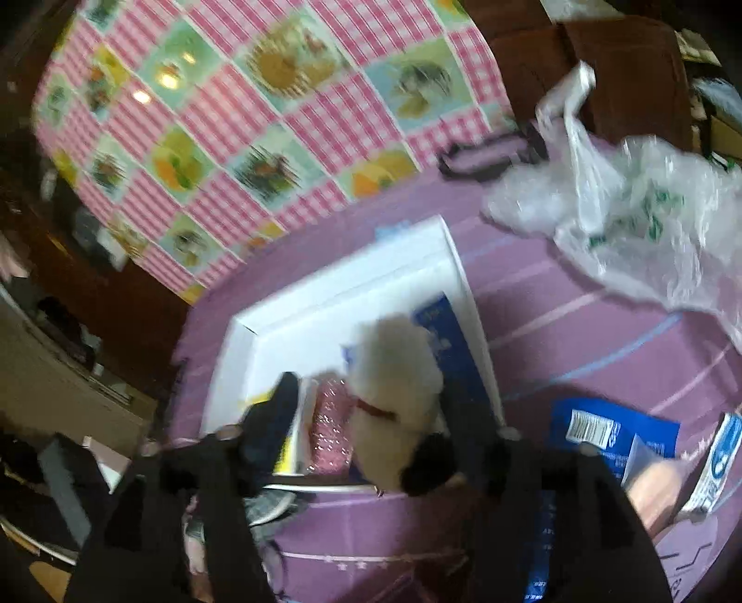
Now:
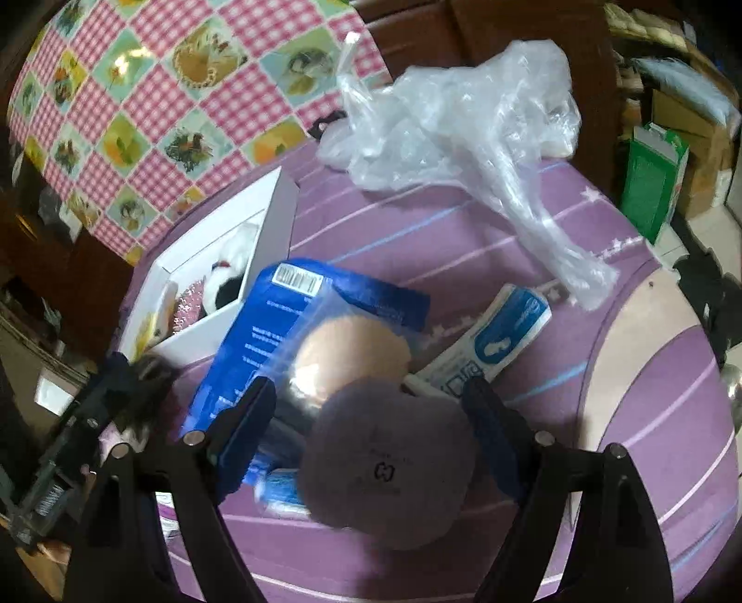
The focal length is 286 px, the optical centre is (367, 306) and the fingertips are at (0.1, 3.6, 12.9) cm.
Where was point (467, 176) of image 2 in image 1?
[721, 303]
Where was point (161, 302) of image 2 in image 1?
[298, 419]
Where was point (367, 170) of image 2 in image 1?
[601, 259]
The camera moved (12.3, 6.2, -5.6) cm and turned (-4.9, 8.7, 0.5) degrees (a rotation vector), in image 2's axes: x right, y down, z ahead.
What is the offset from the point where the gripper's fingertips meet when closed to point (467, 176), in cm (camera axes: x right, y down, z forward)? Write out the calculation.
In image 1: (721, 303)
Lens distortion: too large to triangulate
Estimated depth ~ 13.8 cm
Right of the camera ~ 5.5 cm
Down from the camera ~ -7.1 cm
From the fingertips = (right, down, depth) - fingertips = (5.5, -7.1, 13.8) - (0.1, 3.6, 12.9) = (5.4, -10.7, 0.9) cm
Is that point where the fingertips would close? no
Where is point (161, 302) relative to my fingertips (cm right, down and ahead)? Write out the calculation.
In image 1: (298, 419)
Lens distortion: too large to triangulate
Estimated depth ~ 22.5 cm
Right of the camera ~ -20.1 cm
Down from the camera ~ -0.4 cm
From the fingertips = (right, down, depth) - fingertips = (-20.1, -0.4, 22.5) - (0.1, 3.6, 12.9) = (-20.2, -4.0, 9.6) cm
Is that point where the fingertips would close? no
